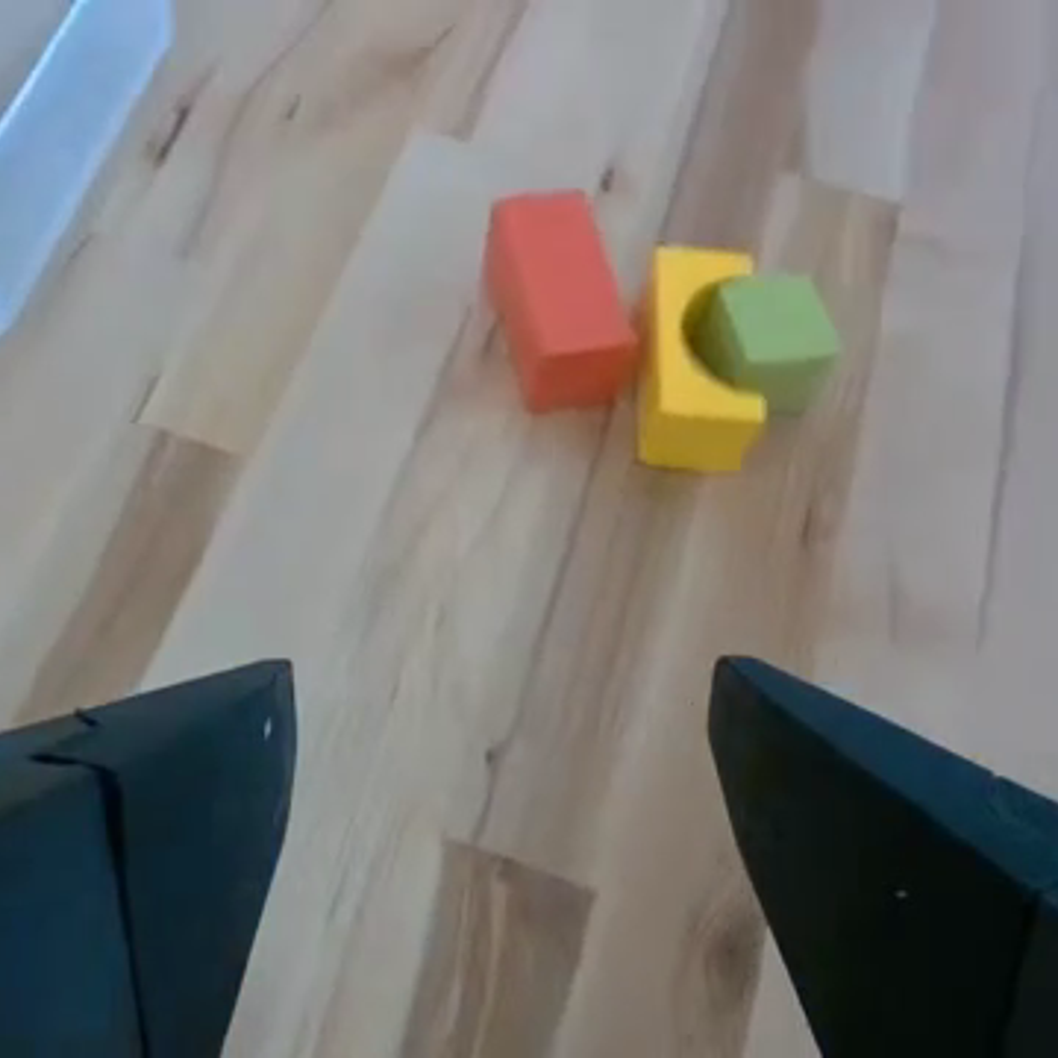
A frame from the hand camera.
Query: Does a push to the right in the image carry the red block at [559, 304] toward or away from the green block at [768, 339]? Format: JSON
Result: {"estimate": "toward"}
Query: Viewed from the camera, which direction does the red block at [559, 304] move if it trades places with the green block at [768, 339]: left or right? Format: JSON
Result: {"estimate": "right"}
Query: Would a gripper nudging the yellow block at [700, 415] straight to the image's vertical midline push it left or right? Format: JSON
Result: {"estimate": "left"}
